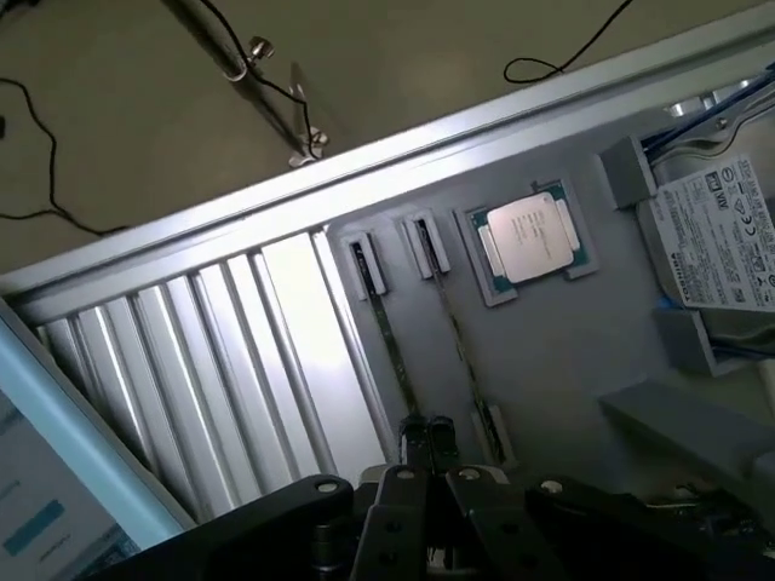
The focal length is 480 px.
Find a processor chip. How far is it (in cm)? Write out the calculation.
Location: (528, 233)
Edges: (518, 200), (546, 273)
Size in pixels = √((546 - 518)² + (273 - 200)²) = 78 px
Physical size ≈ 4.2 cm
Distance from the camera = focal length · physical size / size in pixels = 480 · 4.2 / 78 = 25.8 cm
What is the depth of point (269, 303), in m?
0.287
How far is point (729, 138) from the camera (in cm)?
17.6
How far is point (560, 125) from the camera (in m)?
0.275
